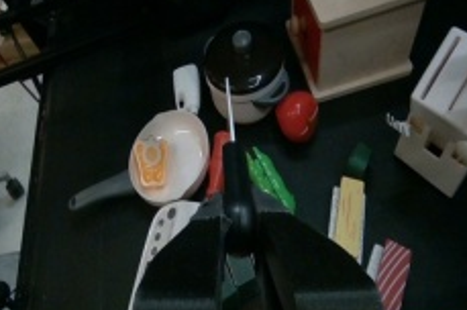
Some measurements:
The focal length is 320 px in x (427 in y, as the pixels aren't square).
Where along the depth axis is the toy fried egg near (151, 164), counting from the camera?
Looks like 45.8 centimetres.
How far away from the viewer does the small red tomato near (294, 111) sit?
It's roughly 42.7 centimetres from the lens.
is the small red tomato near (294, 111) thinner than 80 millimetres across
yes
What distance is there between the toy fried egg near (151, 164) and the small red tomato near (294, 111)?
Approximately 20.5 centimetres.
